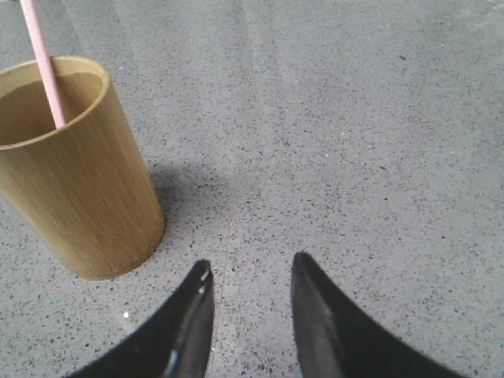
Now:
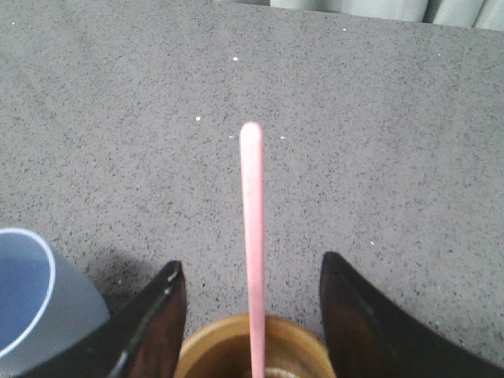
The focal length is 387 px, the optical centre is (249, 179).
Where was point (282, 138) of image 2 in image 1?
[120, 68]
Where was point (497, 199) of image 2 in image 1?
[283, 75]
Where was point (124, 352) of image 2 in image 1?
on the gripper
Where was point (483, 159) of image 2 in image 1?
[273, 56]
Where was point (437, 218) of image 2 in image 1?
[242, 92]
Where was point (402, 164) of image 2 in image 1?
[216, 68]
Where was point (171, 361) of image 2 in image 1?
on the gripper
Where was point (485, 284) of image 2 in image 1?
[276, 120]
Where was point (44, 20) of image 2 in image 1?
out of view
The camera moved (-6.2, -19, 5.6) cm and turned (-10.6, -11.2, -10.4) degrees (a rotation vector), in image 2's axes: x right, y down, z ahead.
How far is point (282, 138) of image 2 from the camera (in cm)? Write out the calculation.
Match in image 1: (120, 68)
Lens distortion: small
Corrected for the turn = (120, 68) rotated by (10.6, 11.2, 10.4) degrees = (222, -24)
Parallax in y = -24 - 138 = -162 px
Pixels from centre = -24 - 179 = -203 px
Depth = (focal length × move down - pixels from centre × move ahead) / parallax = (387 × (-19) - (-203) × 5.6) / (-162) = (-7353 - (-1136.8)) / (-162) = -6216.2 / (-162) = 38.4 cm
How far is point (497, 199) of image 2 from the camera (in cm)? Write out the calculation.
Match in image 1: (283, 75)
Lens distortion: small
Corrected for the turn = (283, 75) rotated by (10.6, 11.2, 10.4) degrees = (395, 3)
Parallax in y = 3 - 199 = -196 px
Pixels from centre = 3 - 179 = -176 px
Depth = (focal length × move down - pixels from centre × move ahead) / parallax = (387 × (-19) - (-176) × 5.6) / (-196) = (-7353 - (-985.6)) / (-196) = -6367.4 / (-196) = 32.5 cm
